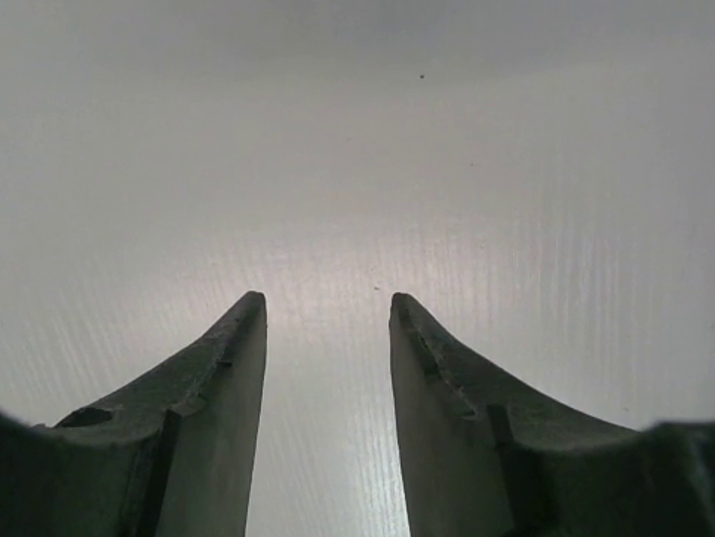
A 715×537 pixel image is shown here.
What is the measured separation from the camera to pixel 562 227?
0.21m

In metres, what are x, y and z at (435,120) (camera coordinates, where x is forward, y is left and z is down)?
(0.197, -0.027, -0.051)

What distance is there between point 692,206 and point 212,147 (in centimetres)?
17.2

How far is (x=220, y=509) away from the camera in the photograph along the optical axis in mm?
85

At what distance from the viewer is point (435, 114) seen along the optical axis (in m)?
0.20

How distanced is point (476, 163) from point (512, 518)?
0.530 ft

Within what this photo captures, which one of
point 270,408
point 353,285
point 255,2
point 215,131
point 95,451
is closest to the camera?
point 95,451

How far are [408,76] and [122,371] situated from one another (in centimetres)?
17.3

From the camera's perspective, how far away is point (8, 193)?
214 millimetres

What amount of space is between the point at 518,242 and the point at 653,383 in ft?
0.29

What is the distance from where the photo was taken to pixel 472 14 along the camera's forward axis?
0.18 m

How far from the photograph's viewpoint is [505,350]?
240 mm

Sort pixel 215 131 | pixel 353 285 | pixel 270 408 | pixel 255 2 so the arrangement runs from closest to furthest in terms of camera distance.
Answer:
pixel 255 2 < pixel 215 131 < pixel 353 285 < pixel 270 408

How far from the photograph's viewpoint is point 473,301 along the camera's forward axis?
23.0 cm

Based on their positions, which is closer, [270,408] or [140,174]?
[140,174]

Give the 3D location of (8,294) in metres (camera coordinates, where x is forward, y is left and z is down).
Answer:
(0.235, 0.146, 0.011)

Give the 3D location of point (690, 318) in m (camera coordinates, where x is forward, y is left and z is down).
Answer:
(0.230, -0.129, 0.019)

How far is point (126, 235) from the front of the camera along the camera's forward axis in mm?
221

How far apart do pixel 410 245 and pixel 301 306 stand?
5.0cm

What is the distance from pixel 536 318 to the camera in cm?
23.2

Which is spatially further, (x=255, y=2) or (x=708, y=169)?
(x=708, y=169)

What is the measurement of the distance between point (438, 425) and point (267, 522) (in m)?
0.24

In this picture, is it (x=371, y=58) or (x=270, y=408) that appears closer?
(x=371, y=58)
